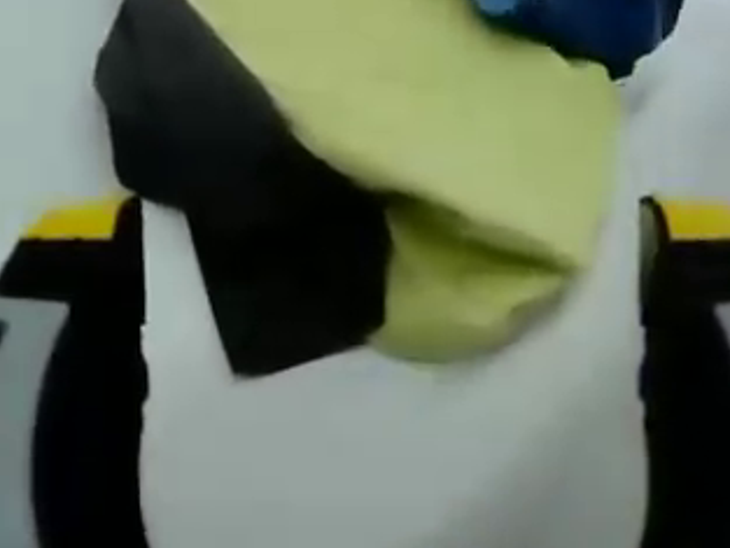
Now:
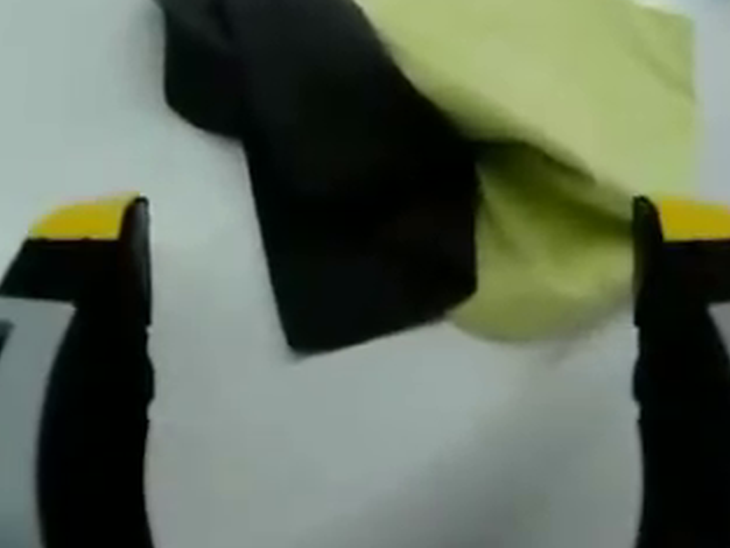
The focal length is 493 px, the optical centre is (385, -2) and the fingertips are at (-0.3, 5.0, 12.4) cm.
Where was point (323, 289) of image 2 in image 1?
[261, 319]
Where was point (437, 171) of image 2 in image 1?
[347, 219]
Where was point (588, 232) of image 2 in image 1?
[493, 266]
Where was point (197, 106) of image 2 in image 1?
[139, 181]
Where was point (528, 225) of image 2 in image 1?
[432, 261]
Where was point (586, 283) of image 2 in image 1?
[492, 311]
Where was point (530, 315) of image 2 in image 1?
[439, 342]
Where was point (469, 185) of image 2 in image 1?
[379, 227]
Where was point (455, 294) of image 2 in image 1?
[371, 324]
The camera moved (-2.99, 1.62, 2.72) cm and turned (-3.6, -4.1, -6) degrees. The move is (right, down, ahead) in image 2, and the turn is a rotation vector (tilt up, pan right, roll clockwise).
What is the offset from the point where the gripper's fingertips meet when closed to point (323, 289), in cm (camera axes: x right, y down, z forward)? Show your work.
Match in image 1: (261, 319)
Lens distortion: too large to triangulate
Estimated depth ≈ 13.2 cm
Right of the camera ≈ -1.9 cm
Down from the camera ≈ 9.0 cm
From the fingertips = (right, down, depth) − fingertips = (-1.9, 9.0, 13.2) − (-0.3, 5.0, 12.4) = (-1.6, 4.0, 0.8) cm
Would the fingertips close on that exact spot? no
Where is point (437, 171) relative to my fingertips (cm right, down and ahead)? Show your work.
Match in image 1: (347, 219)
Lens distortion: too large to triangulate
Estimated depth ≈ 16.9 cm
Right of the camera ≈ 1.9 cm
Down from the camera ≈ 6.2 cm
From the fingertips = (right, down, depth) − fingertips = (1.9, 6.2, 16.9) − (-0.3, 5.0, 12.4) = (2.2, 1.2, 4.5) cm
Would the fingertips close on that exact spot? no
